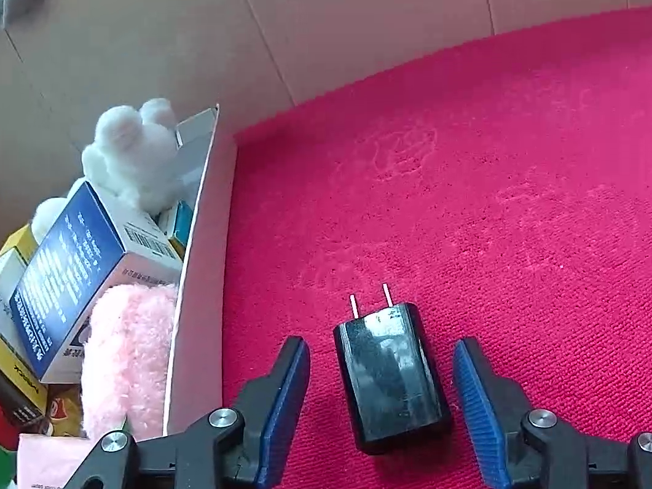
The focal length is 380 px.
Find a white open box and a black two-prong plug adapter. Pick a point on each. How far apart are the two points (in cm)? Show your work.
White open box: pixel (200, 287), depth ≈ 14.6 cm
Black two-prong plug adapter: pixel (392, 379), depth ≈ 10.8 cm
Difference in the image plane ≈ 8.2 cm
Depth difference = 14.6 − 10.8 = 3.8 cm
Straight-line distance = √(difference in the image plane² + depth difference²) = √(8.2² + 3.8²) = 9.0 cm
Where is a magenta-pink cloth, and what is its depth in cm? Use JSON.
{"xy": [600, 238], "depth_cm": 13.9}
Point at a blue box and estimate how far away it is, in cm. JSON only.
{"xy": [77, 281], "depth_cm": 11.6}
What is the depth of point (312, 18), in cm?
25.4
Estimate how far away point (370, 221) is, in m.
0.182
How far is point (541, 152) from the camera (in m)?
0.181
